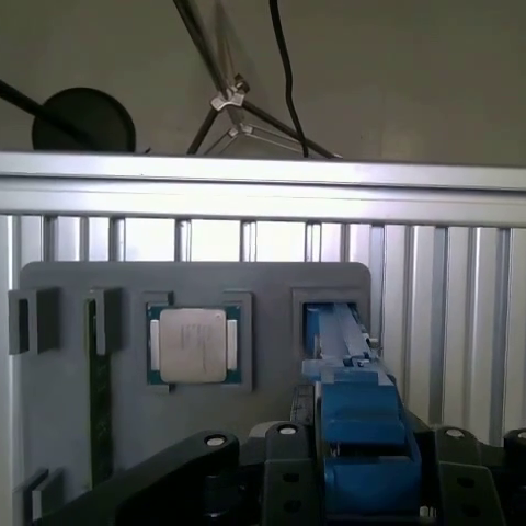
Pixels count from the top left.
the square silver processor chip est. width ... 4cm
the square silver processor chip depth estimate ... 24cm
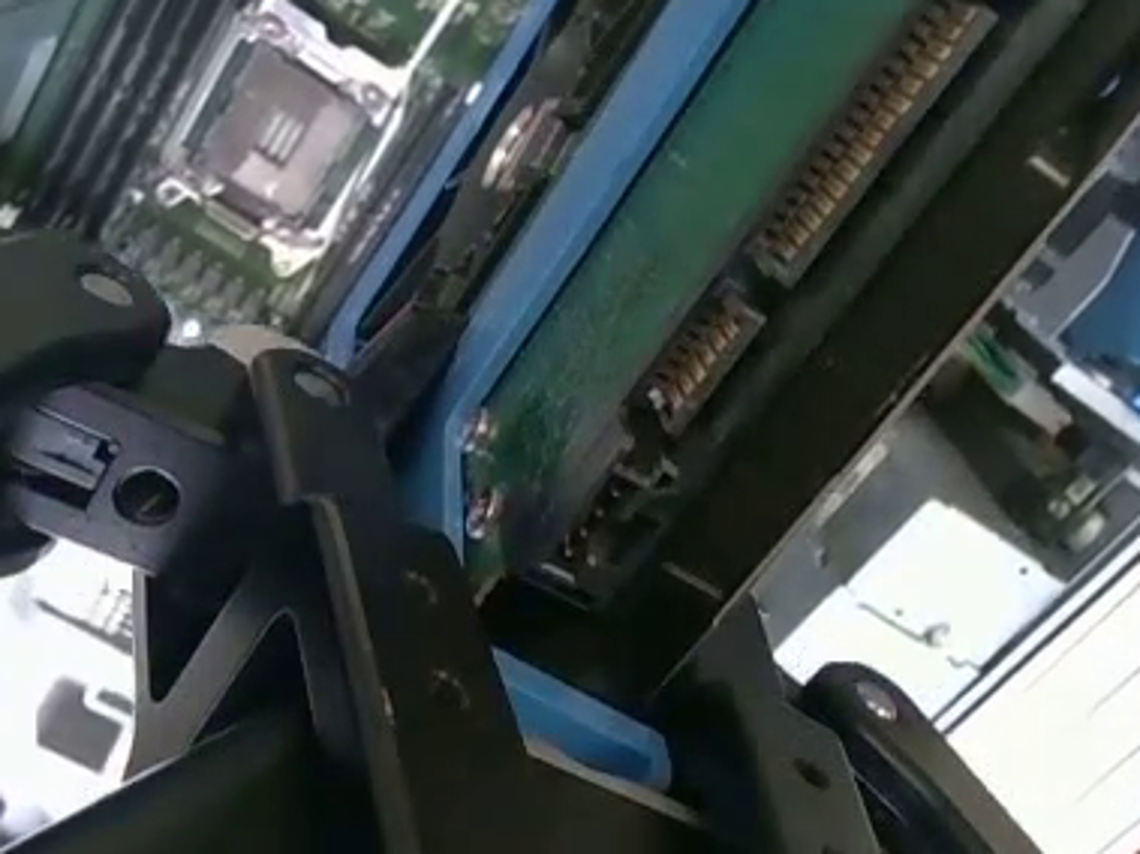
the square silver processor chip depth estimate ... 50cm
